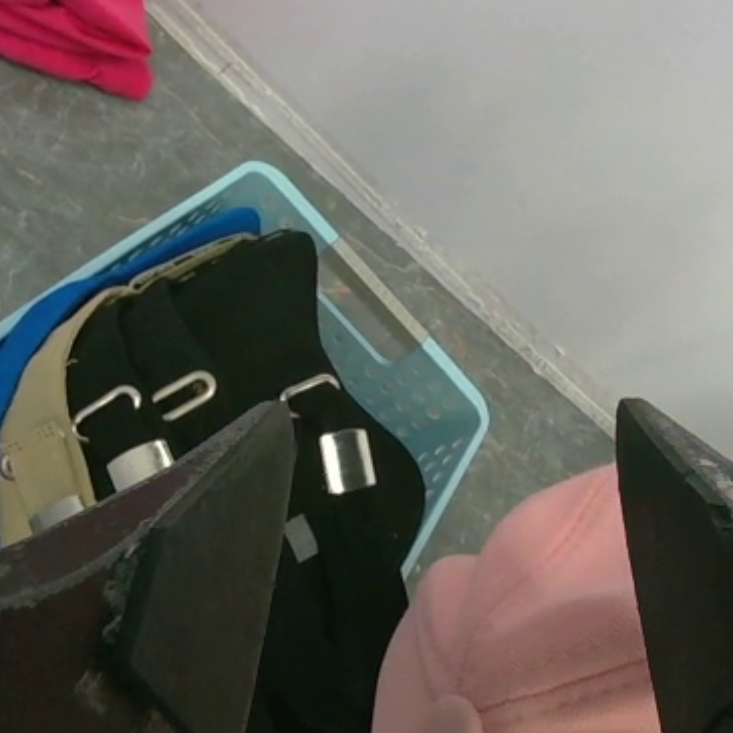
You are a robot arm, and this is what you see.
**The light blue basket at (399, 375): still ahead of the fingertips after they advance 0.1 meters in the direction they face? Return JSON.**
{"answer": true}

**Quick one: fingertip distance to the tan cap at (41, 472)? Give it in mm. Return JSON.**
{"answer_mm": 154}

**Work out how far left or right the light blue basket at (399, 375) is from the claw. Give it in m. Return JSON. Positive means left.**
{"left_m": 0.035}

